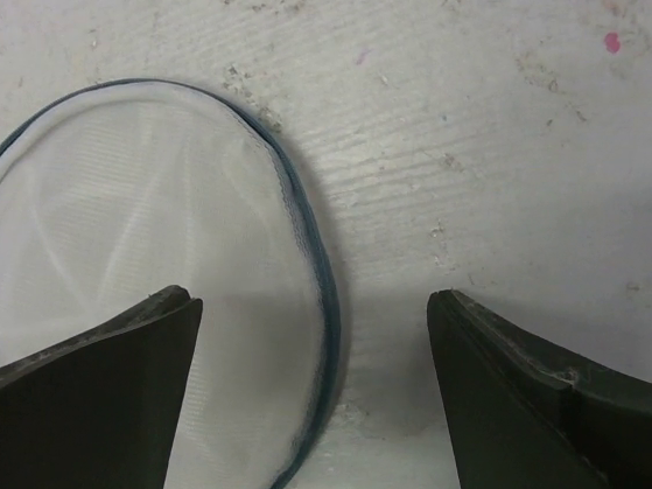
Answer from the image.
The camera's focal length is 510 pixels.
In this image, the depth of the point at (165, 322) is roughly 4.8 in.
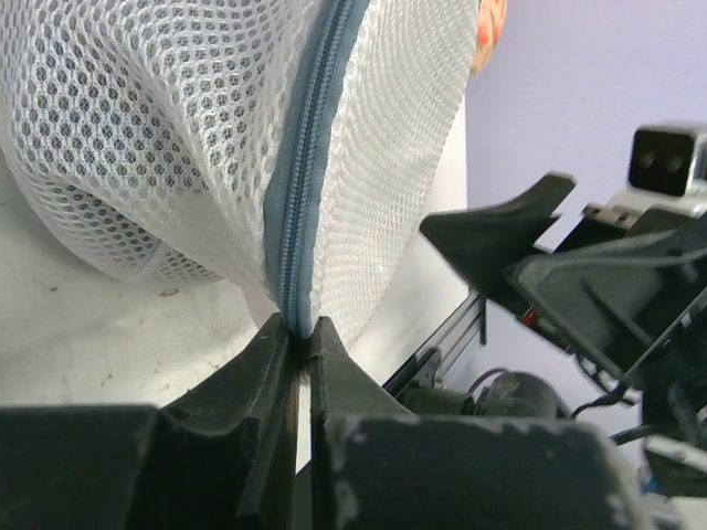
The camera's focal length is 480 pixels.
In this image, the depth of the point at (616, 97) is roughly 23.4 in.
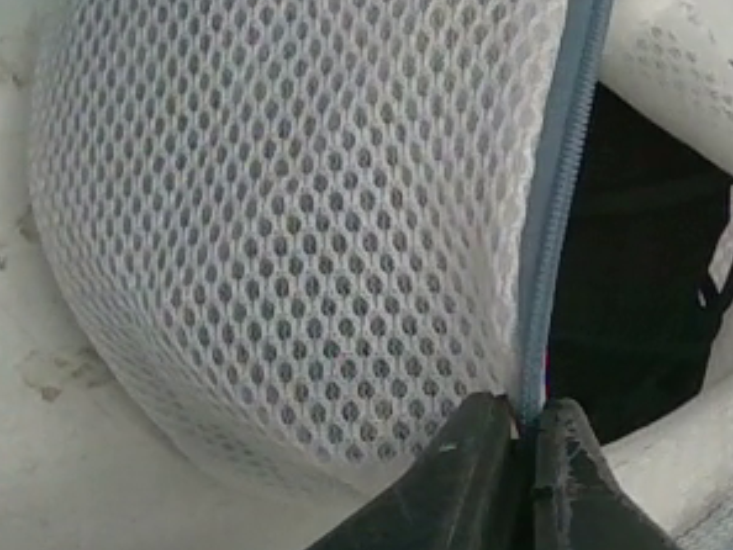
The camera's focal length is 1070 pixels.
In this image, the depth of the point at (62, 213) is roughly 8.0 in.
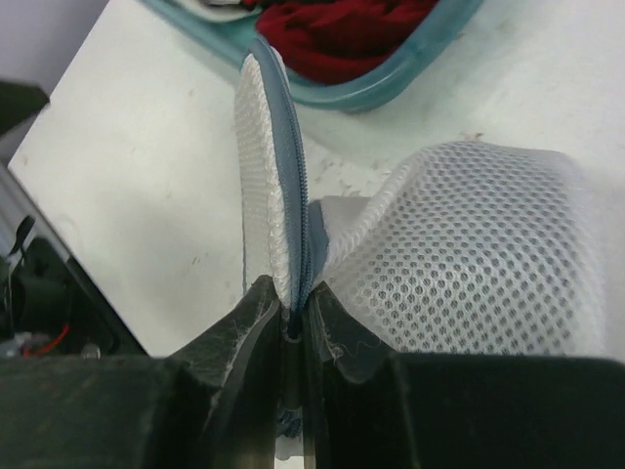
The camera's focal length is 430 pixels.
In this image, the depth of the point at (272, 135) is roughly 4.8 in.
